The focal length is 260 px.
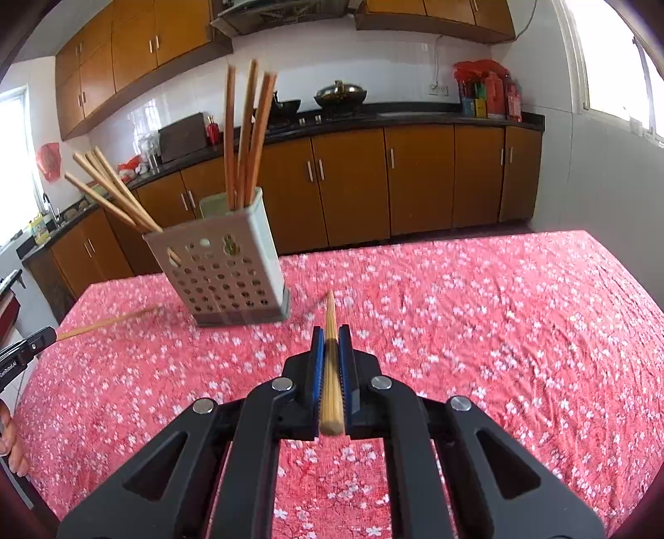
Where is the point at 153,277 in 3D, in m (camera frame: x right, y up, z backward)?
(-0.356, -0.015, -0.423)

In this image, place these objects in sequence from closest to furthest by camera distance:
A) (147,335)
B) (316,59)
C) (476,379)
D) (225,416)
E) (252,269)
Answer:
(225,416), (476,379), (252,269), (147,335), (316,59)

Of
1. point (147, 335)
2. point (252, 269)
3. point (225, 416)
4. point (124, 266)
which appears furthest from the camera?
point (124, 266)

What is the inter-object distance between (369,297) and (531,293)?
225 millimetres

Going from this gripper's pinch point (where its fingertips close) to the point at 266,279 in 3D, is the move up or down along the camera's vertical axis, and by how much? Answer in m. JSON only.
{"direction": "up", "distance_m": 0.026}

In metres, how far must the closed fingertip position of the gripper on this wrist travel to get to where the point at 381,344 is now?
0.136

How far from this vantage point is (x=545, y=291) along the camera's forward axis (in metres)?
0.260

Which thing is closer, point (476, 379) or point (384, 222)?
point (476, 379)

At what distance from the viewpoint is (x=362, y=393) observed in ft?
0.236

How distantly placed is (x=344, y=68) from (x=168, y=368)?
1.918 metres

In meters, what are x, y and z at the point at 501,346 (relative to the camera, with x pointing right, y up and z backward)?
(0.177, -0.081, -0.215)

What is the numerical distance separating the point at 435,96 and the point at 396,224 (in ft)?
3.612

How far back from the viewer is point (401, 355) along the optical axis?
0.768 ft

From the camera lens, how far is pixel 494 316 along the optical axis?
9.87 inches

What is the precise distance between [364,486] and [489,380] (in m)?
0.144

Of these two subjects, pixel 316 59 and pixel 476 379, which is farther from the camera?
pixel 316 59

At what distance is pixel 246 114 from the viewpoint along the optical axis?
0.483ft

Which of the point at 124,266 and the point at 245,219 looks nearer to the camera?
the point at 245,219

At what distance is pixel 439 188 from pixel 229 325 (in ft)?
4.630

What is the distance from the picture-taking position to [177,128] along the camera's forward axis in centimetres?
145.7

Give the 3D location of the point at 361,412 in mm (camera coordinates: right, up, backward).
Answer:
(9, -41, -65)

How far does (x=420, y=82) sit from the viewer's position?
4.700 feet

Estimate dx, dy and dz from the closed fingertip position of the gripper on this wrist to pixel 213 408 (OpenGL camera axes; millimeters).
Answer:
(-35, -3, 69)

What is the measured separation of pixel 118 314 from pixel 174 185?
1.188 m

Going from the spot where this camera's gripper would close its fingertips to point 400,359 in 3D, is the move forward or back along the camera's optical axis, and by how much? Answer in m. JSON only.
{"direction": "forward", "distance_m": 0.101}

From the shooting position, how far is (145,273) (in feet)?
5.177

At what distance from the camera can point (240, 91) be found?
1.418 metres
